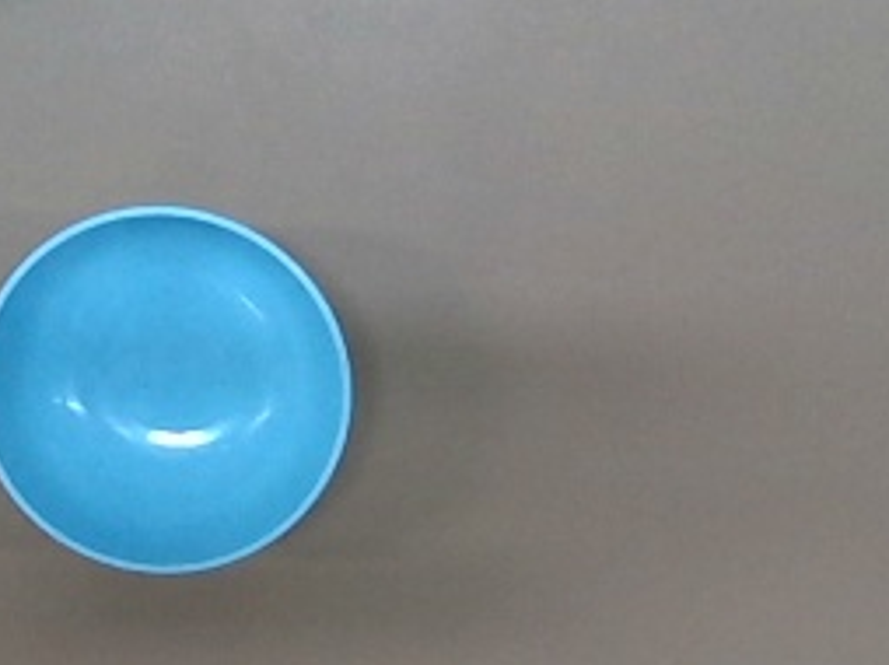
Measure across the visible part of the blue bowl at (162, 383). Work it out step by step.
Real size ≈ 13.3 cm
Opposite edges: (162, 208), (162, 572)
Size in the image = 572 - 208 = 364 px
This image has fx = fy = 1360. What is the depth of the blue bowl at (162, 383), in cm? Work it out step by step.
Distance = focal length · real size / size in the image = 1360 · 13.3 / 364 = 49.7 cm
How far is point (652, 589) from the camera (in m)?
0.571
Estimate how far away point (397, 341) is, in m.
0.538
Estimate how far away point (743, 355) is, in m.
0.547
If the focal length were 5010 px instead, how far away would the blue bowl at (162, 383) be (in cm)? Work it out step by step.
Distance = focal length · real size / size in the image = 5010 · 13.3 / 364 = 183.1 cm
